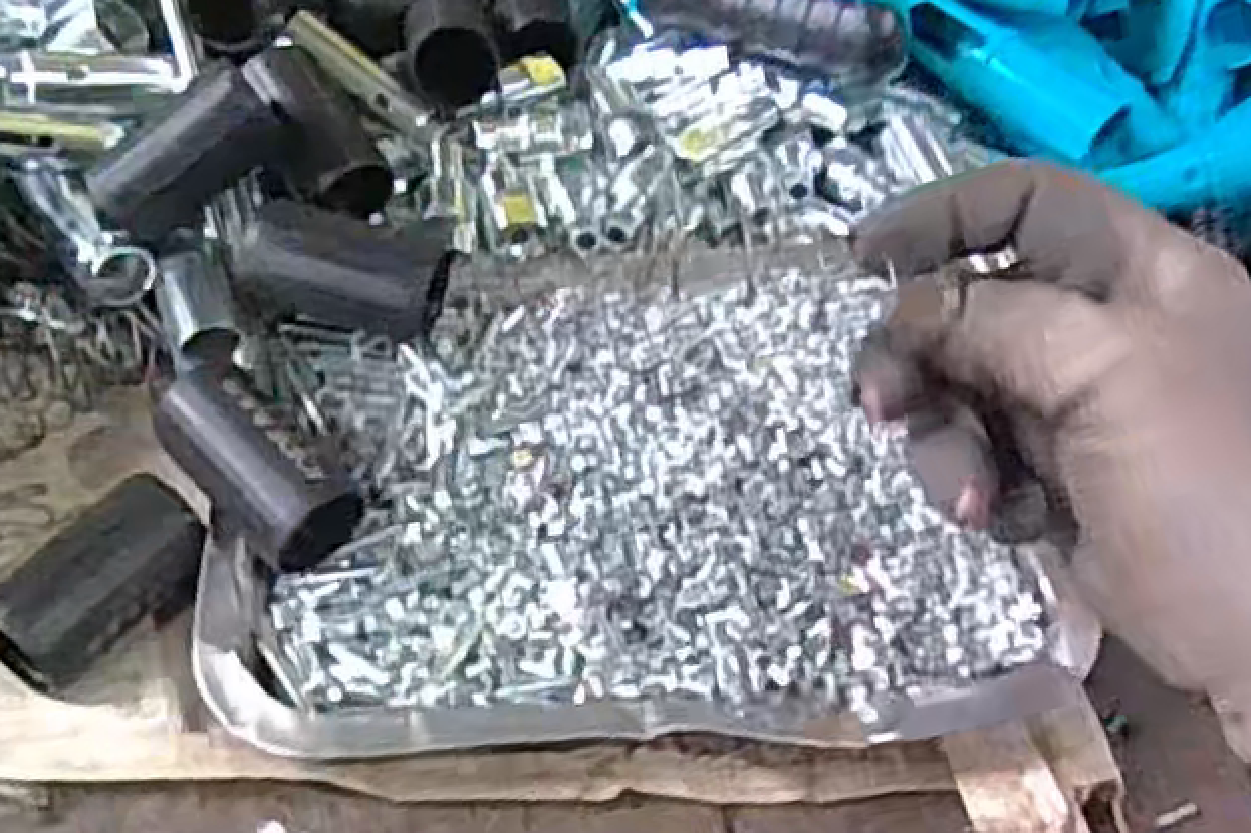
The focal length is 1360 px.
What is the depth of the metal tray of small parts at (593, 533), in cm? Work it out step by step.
Edge pixels: (192, 664), (1101, 635)
Physical size ≈ 28.4 cm
Apparent size = √((1101 − 192)² + (664 − 635)²) = 909 px
Depth = focal length × physical size / apparent size = 1360 × 28.4 / 909 = 42.5 cm
